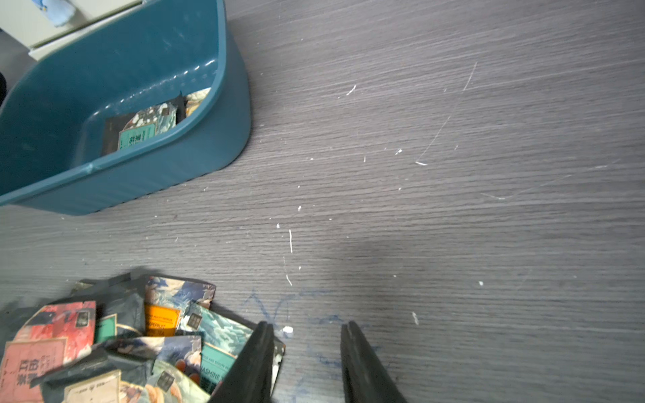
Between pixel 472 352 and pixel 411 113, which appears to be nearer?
pixel 472 352

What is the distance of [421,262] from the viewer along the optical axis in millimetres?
142

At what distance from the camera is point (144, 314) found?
162mm

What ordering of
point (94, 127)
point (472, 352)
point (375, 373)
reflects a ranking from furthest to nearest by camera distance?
point (94, 127)
point (472, 352)
point (375, 373)

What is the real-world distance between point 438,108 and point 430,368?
0.540ft

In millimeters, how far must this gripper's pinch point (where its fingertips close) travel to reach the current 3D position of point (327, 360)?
58

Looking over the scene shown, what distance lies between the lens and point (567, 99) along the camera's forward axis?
152 millimetres

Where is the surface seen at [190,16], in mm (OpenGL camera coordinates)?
(-118, 168, -217)

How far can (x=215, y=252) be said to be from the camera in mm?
182

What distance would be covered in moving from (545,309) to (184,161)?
0.810 ft

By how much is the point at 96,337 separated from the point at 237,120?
6.86 inches

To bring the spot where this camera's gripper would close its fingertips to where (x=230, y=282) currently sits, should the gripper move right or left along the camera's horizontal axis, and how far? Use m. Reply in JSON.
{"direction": "left", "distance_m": 0.063}

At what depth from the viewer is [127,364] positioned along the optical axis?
0.144m

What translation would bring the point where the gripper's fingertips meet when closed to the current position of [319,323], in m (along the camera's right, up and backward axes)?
(0.003, -0.022, -0.050)

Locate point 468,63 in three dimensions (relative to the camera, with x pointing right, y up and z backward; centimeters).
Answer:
(12.4, 10.4, -18.0)

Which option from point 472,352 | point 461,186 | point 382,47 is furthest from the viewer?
point 382,47

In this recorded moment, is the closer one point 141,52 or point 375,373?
point 375,373

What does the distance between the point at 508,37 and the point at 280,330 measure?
269 mm

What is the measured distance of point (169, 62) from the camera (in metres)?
0.249

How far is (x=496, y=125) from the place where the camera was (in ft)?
0.520

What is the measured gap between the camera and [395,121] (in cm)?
18.0

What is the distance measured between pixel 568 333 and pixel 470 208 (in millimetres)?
72

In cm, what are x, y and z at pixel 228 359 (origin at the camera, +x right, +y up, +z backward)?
(-5.5, -9.5, -14.6)

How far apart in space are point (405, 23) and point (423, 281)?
0.703ft

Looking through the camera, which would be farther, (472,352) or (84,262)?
(84,262)

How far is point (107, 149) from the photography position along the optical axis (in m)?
0.230

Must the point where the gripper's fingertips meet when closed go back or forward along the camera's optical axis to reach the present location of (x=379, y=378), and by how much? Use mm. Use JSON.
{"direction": "back", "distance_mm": 31}
